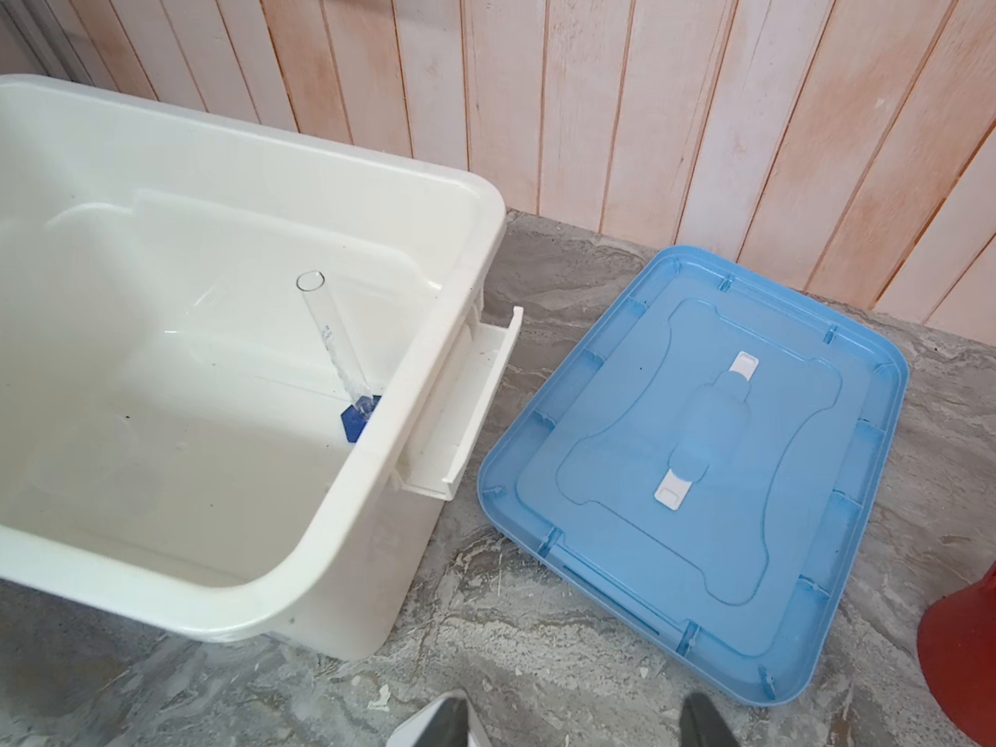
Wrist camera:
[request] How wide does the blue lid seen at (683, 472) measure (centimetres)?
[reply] Approx. 25.2 cm.
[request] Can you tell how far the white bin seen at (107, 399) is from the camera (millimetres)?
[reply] Approx. 389 mm.
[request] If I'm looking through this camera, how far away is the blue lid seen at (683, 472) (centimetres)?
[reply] Approx. 38.5 cm.
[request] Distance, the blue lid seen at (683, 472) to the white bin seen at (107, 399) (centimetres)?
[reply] Approx. 43.5 cm.
